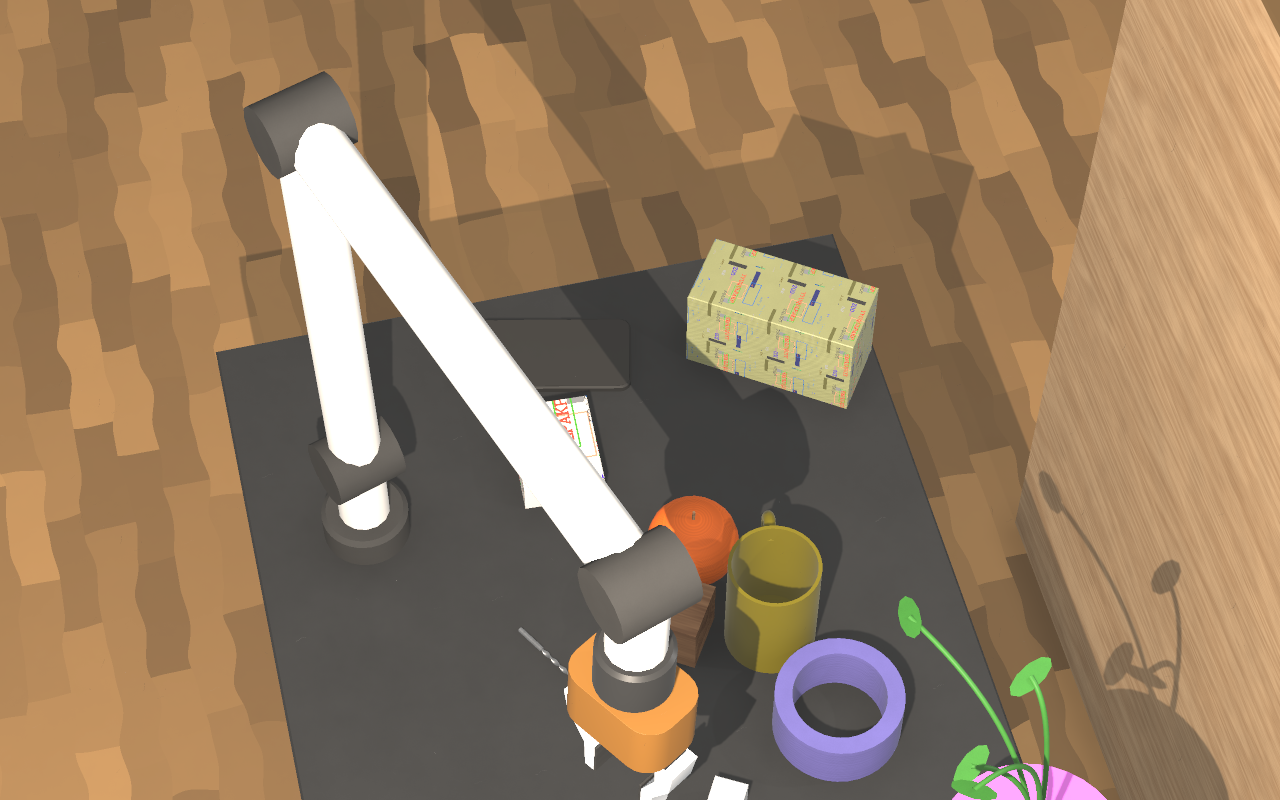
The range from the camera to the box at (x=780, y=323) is 235cm.
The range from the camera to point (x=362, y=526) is 229cm.
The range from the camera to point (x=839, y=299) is 236cm.
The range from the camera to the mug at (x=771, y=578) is 228cm.
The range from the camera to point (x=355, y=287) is 206cm.
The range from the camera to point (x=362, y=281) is 325cm.
